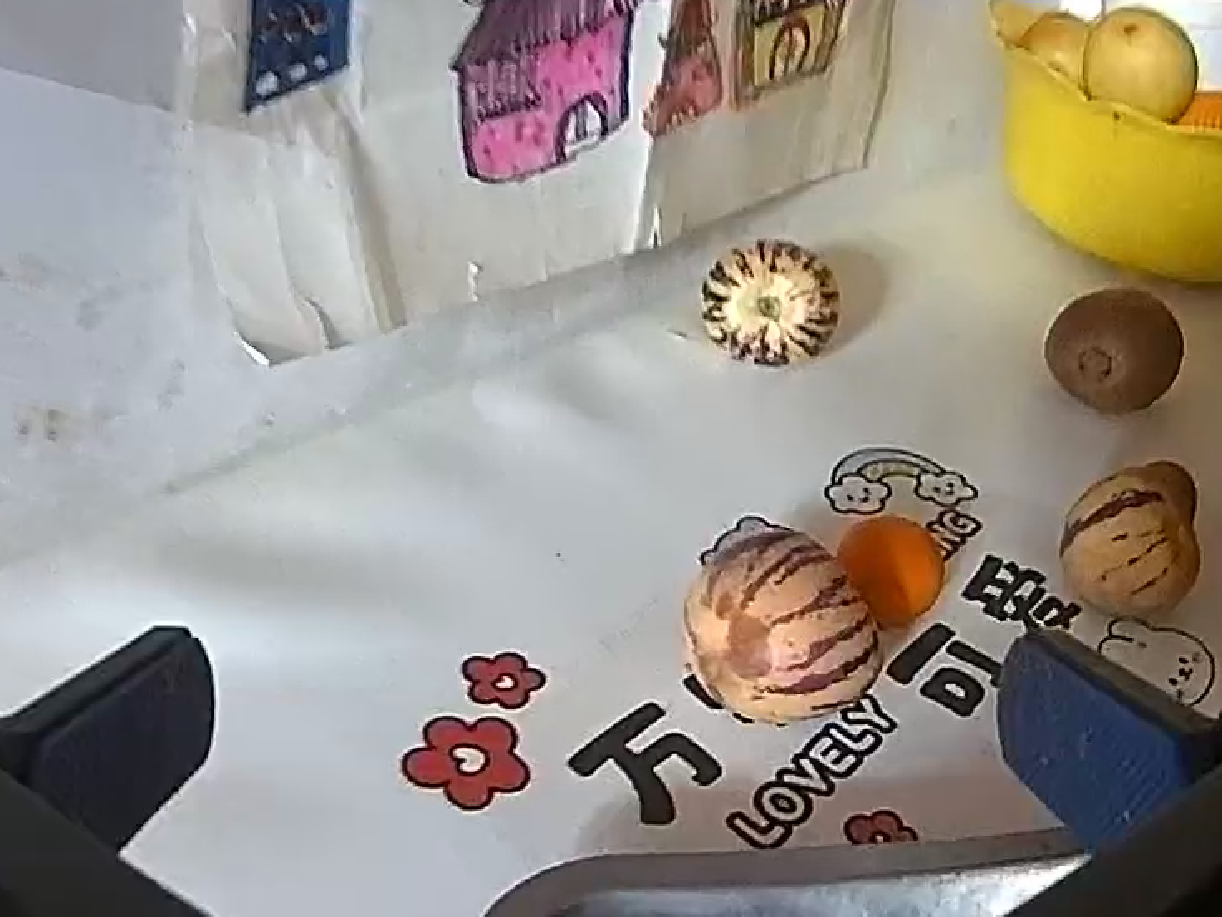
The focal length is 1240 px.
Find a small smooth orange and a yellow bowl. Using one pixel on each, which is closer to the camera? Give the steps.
Small smooth orange: pixel (894, 565), depth ≈ 35.2 cm
Yellow bowl: pixel (1189, 205), depth ≈ 54.6 cm
Depths: 35.2 < 54.6
Closer to the camera: small smooth orange
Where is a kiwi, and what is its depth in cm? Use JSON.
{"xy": [1114, 348], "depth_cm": 46.1}
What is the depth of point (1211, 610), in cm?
37.9
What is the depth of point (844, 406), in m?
0.46
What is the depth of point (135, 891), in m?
0.07
